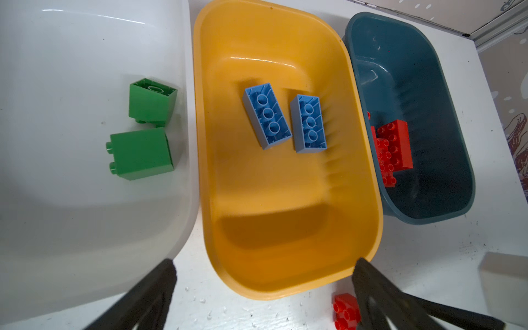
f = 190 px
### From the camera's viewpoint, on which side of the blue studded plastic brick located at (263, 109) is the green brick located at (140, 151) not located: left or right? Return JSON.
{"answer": "right"}

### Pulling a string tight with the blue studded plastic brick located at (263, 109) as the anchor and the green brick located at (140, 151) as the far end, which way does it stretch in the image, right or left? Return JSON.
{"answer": "left"}

